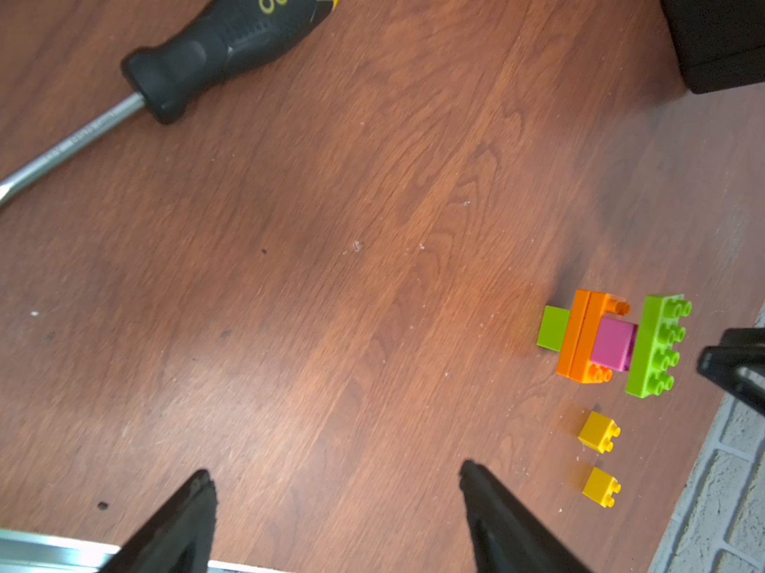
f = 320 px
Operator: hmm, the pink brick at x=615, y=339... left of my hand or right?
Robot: It's right for the pink brick at x=615, y=339.
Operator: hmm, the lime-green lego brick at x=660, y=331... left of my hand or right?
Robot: It's right for the lime-green lego brick at x=660, y=331.
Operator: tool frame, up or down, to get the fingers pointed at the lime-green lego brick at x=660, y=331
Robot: Move the gripper down.
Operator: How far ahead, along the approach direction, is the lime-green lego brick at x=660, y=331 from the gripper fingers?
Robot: The lime-green lego brick at x=660, y=331 is 12.6 centimetres ahead.
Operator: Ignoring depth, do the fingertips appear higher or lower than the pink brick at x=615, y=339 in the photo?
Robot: In the photo, the fingertips appear lower than the pink brick at x=615, y=339.
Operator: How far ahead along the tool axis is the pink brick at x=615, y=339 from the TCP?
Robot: The pink brick at x=615, y=339: 13.3 centimetres.
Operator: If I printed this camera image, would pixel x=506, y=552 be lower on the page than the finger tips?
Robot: Yes.
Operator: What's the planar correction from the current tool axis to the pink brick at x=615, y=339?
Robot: Move 19.8 centimetres right and 4.4 centimetres down.
